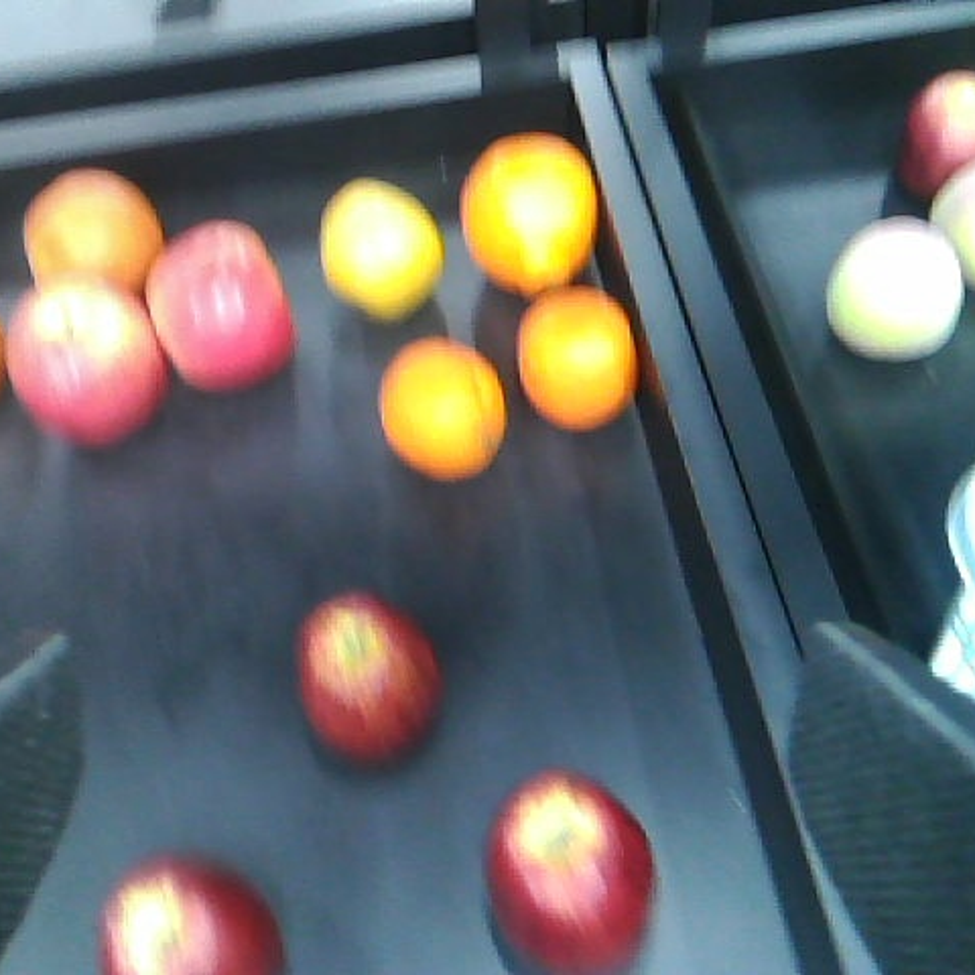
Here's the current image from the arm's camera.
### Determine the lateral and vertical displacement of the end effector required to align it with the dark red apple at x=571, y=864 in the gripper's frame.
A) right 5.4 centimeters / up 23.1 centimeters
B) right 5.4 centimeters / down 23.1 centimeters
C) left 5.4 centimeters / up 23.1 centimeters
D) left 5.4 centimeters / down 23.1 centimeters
B) right 5.4 centimeters / down 23.1 centimeters

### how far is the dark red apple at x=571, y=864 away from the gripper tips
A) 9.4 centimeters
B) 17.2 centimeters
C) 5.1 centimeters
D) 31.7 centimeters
D) 31.7 centimeters

